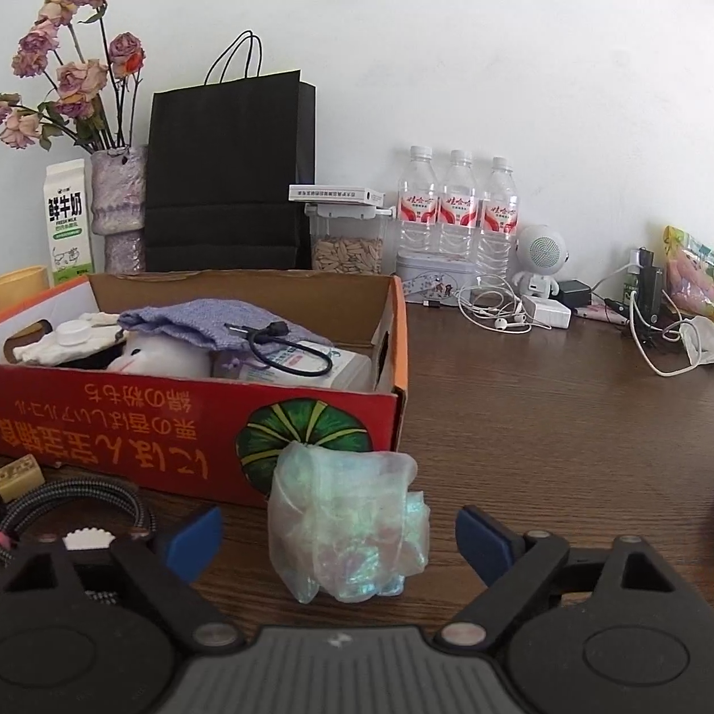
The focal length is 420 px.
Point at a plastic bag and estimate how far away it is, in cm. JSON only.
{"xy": [348, 530], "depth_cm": 11.8}
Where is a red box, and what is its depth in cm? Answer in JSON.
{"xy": [212, 440], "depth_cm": 17.8}
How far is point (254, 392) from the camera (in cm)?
16.3
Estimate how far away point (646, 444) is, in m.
0.266
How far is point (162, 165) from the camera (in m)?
0.518
